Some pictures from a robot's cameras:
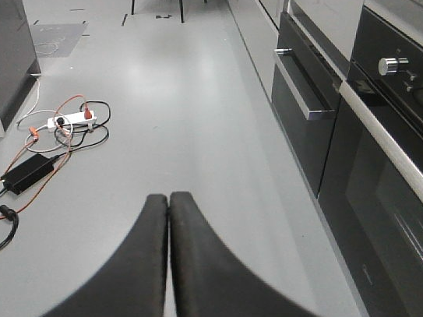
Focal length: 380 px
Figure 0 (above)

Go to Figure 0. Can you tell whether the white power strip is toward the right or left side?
Left
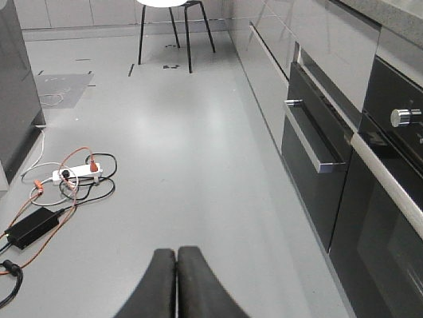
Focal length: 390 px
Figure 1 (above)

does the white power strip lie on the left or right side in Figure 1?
Left
